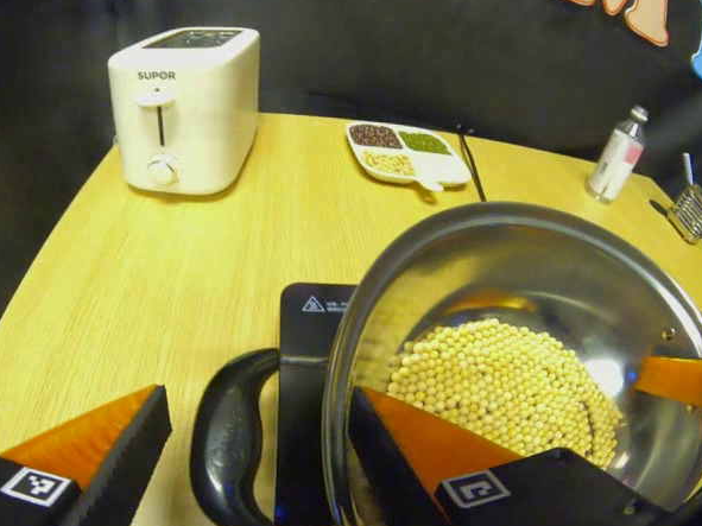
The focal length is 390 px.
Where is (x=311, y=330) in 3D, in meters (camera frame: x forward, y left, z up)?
(0.219, 0.022, -0.045)

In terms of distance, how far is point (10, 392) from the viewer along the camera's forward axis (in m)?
0.165

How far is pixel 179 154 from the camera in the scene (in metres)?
0.313

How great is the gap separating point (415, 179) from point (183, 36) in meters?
0.321

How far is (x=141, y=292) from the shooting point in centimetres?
25.9

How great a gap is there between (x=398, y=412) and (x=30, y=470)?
0.120 metres

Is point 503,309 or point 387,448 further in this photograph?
point 503,309

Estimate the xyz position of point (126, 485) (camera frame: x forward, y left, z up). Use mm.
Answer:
(80, 60, -78)

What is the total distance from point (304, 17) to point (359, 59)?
11.6 cm

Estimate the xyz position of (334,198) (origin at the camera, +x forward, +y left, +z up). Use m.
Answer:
(0.393, 0.016, 0.076)

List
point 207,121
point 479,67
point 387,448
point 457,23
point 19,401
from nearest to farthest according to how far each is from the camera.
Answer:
point 387,448
point 19,401
point 207,121
point 457,23
point 479,67

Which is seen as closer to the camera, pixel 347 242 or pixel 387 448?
pixel 387 448

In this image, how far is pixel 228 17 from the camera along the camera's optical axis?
44.8 centimetres

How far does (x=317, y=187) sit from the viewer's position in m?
0.402

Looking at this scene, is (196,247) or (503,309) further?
(196,247)

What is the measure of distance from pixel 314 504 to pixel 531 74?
0.697m

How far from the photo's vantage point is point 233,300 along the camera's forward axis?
0.901ft

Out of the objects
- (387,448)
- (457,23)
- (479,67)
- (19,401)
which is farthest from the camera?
(479,67)

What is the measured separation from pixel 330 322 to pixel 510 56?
57.6 centimetres

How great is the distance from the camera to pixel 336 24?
1.556ft

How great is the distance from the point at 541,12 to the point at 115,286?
2.345 ft

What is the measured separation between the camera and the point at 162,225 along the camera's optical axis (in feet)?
1.039

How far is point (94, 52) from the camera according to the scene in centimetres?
37.0
